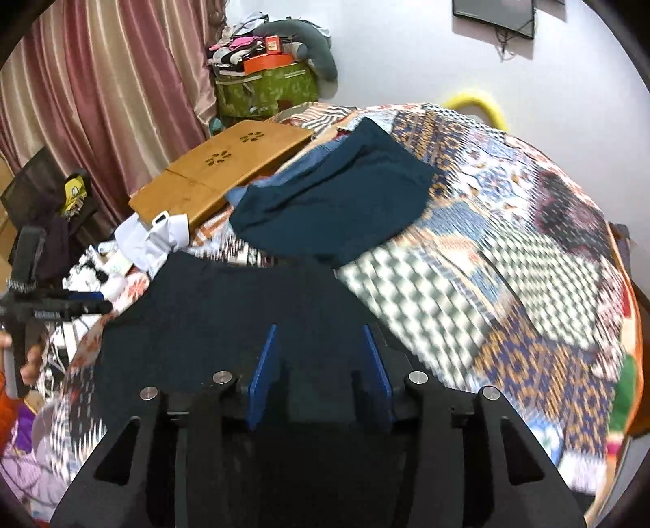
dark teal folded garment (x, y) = 337,207
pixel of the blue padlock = Not in frame.
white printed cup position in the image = Can't see any white printed cup.
